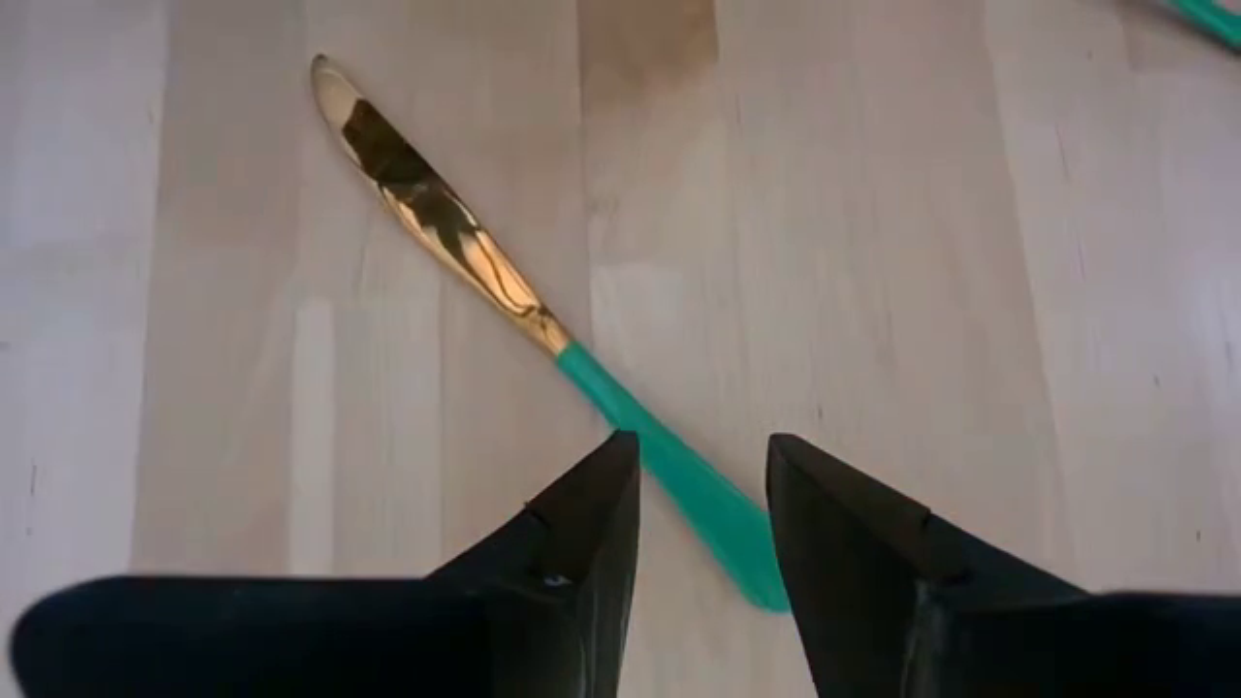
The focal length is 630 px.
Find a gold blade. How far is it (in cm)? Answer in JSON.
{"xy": [419, 196], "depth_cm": 20.7}
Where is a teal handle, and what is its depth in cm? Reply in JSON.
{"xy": [726, 516], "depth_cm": 18.9}
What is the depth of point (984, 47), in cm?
22.1
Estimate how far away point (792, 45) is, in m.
0.22
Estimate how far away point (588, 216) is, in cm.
21.0
